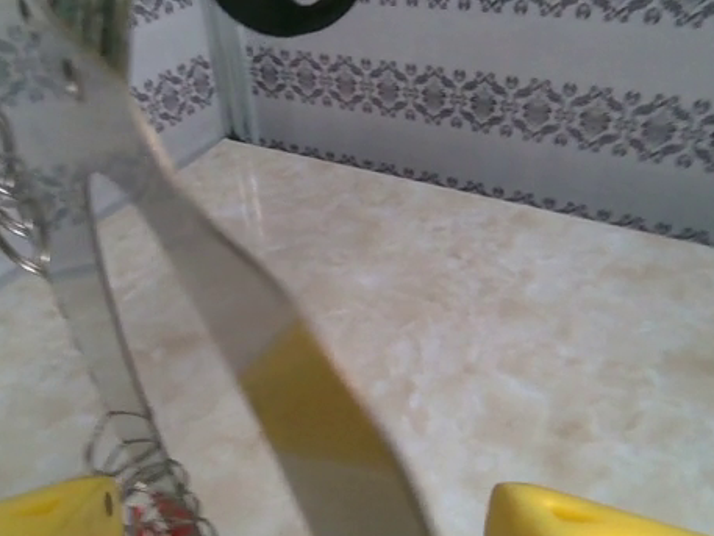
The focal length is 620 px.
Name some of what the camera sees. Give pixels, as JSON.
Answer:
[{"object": "black-tagged key", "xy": [255, 0]}]

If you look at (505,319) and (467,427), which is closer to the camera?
(467,427)

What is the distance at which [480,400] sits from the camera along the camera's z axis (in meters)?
0.46

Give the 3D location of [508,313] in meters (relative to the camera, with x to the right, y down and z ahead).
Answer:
(0.128, 0.039, 0.536)

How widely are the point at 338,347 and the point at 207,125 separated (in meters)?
0.48

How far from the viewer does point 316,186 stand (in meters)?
0.72

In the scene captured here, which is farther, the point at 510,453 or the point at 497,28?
the point at 497,28

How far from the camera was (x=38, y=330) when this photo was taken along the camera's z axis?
53.9cm

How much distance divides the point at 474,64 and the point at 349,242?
24.9cm

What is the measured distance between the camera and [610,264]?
583 millimetres

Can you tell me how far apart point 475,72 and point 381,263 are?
256mm

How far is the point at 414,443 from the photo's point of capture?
430 millimetres

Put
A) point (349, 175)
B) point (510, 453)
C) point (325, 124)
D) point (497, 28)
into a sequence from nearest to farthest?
point (510, 453) → point (497, 28) → point (349, 175) → point (325, 124)

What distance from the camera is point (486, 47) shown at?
0.68m

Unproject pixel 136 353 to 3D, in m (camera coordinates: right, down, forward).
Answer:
(-0.188, 0.073, 0.509)

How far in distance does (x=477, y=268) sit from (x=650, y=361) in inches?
6.62

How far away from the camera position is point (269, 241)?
639mm

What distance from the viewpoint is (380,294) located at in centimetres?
56.2
